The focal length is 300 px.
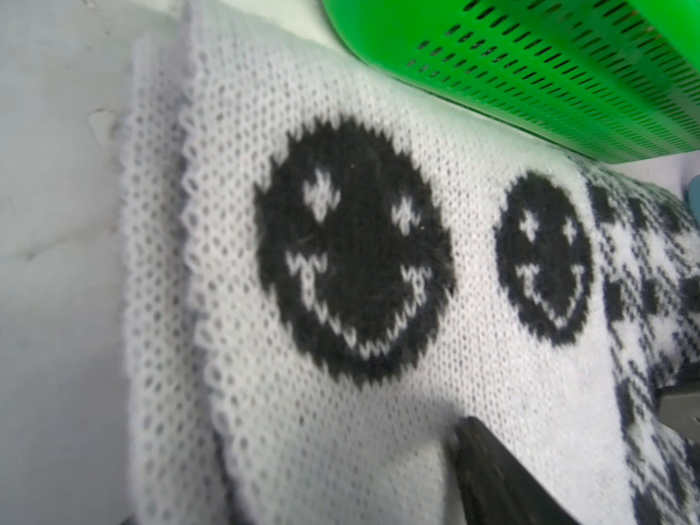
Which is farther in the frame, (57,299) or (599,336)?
(599,336)

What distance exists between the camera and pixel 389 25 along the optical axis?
0.395 feet

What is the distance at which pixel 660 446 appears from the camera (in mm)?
156

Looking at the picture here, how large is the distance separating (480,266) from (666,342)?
0.542 feet

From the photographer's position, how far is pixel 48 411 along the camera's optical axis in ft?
0.263

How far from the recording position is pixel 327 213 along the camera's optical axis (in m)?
0.077

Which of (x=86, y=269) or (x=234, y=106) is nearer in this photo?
(x=234, y=106)

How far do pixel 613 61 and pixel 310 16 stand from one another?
0.133 m

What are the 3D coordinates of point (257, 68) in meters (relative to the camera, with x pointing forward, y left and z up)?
(0.073, 0.022, 0.044)

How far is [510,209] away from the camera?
116mm

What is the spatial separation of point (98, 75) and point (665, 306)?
29.7cm

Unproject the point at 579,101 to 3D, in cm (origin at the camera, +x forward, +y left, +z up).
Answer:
(16.0, -12.5, 8.1)

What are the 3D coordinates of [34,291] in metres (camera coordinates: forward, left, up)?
(0.083, 0.084, -0.007)

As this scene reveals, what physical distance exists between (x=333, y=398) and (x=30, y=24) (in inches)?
5.19

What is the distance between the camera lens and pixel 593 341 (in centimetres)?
13.6

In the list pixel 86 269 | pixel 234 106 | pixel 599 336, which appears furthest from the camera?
pixel 599 336

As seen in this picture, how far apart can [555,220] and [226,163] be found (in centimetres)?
13.4

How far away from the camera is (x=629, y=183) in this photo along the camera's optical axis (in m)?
0.193

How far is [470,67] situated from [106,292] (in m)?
0.166

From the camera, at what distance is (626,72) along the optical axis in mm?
133

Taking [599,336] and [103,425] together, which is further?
[599,336]

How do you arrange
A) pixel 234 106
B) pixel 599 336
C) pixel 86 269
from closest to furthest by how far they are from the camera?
pixel 234 106 → pixel 86 269 → pixel 599 336

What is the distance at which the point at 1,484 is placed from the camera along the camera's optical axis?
0.074 metres
